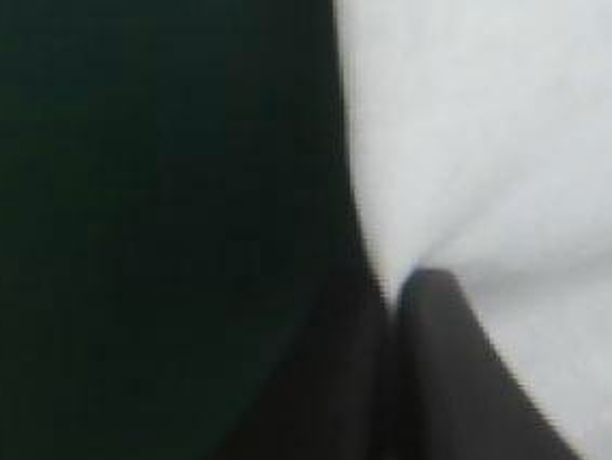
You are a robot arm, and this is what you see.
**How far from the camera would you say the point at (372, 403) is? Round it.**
approx. 10 cm

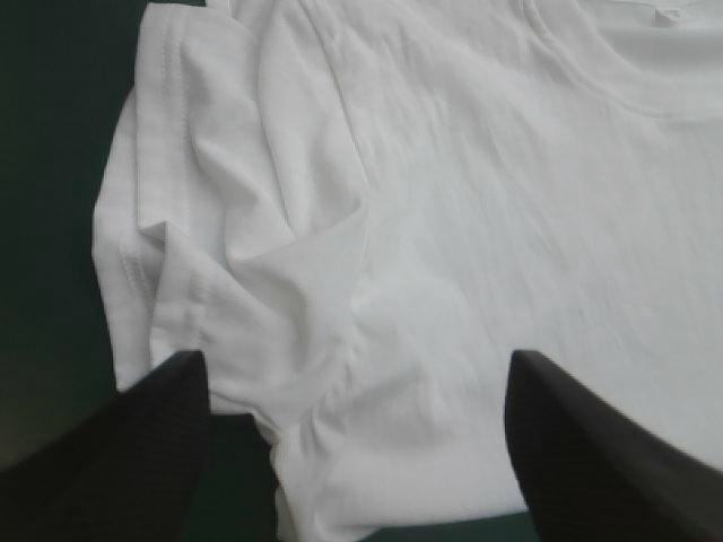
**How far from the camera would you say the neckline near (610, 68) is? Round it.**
approx. 28 cm

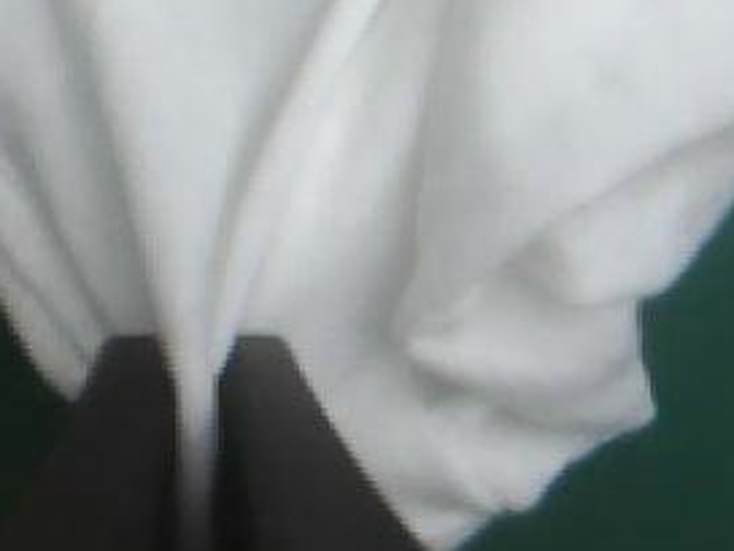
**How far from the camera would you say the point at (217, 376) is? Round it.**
approx. 11 cm

